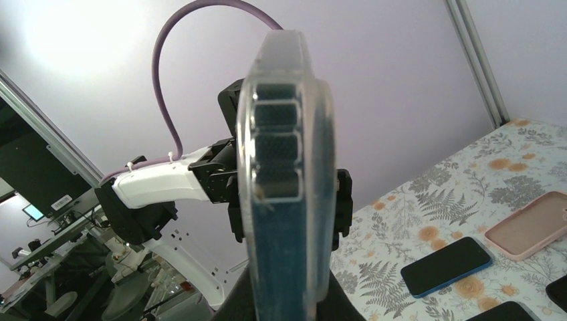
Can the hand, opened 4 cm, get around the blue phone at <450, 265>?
no
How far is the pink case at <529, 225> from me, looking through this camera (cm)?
49.0 cm
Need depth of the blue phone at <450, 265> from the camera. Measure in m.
0.510 m
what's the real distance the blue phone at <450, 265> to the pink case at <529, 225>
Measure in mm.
149 mm
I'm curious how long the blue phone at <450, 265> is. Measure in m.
0.150 m
